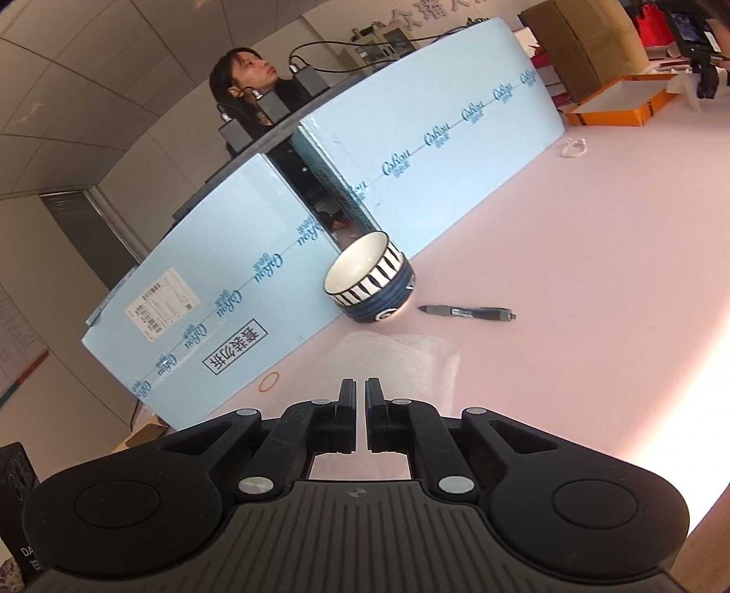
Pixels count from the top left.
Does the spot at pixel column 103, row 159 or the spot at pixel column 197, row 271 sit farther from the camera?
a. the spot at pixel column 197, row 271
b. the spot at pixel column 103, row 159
b
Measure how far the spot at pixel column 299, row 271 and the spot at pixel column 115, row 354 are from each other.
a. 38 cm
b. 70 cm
a
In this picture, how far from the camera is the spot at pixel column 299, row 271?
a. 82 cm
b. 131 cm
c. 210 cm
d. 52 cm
d
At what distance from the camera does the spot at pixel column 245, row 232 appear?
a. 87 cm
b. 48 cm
b
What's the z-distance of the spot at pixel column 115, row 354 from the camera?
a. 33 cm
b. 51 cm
b
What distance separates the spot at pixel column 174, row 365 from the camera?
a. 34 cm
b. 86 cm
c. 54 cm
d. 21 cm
c
